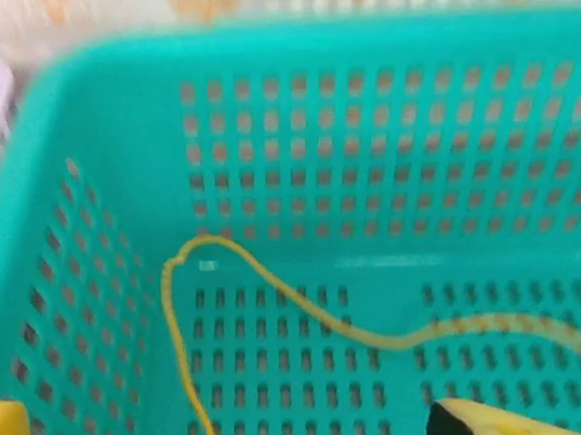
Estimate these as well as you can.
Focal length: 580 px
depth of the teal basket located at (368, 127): 23.2 cm
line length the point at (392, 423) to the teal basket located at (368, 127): 11.2 cm
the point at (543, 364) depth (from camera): 24.0 cm
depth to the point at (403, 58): 21.6 cm
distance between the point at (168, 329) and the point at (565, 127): 17.7 cm
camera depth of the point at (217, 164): 23.7 cm
